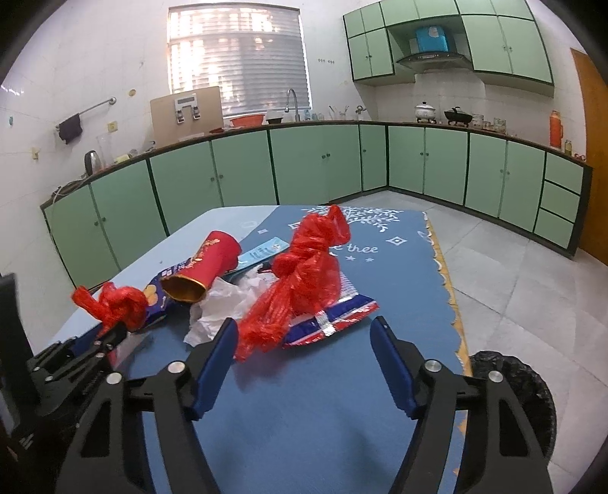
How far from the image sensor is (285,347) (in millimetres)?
184

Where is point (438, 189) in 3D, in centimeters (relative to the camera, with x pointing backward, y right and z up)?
(-192.5, 130.3, 68.0)

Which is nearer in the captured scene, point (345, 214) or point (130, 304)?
point (130, 304)

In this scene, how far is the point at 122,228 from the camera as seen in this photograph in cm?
119.8

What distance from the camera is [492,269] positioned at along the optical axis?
3.386 ft

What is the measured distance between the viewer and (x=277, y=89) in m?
1.884

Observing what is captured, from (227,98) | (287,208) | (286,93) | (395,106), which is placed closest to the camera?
(287,208)

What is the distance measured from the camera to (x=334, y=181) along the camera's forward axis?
6.653 ft

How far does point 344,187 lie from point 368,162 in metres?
0.413

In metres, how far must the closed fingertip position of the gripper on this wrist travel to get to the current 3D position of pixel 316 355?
0.079

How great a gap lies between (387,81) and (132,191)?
290.6 cm

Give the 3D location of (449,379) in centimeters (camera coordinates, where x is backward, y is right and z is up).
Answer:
(-6.0, 4.9, -4.0)

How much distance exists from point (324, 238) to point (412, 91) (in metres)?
3.027

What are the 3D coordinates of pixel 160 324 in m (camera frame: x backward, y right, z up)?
(-0.236, -0.174, -0.079)

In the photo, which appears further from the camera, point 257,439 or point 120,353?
point 120,353

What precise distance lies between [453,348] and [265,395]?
0.568 feet

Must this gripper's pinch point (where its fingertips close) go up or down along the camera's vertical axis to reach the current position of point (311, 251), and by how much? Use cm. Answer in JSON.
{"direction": "up", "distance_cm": 4.3}

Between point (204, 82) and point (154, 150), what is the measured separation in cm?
95.3

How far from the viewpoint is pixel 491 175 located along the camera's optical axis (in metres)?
1.392

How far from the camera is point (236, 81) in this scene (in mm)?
1655

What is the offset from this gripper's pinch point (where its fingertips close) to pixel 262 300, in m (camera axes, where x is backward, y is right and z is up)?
(-0.064, -0.037, 0.002)

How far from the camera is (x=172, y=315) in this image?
9.77 inches

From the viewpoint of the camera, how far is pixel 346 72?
2.158 m

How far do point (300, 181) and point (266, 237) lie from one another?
60.68 inches

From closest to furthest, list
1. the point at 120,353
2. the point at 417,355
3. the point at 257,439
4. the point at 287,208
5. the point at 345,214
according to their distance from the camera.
the point at 417,355 → the point at 257,439 → the point at 120,353 → the point at 345,214 → the point at 287,208

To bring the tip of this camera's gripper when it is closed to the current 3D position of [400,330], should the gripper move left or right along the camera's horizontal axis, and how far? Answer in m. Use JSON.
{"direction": "right", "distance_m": 0.091}

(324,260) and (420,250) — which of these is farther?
(420,250)
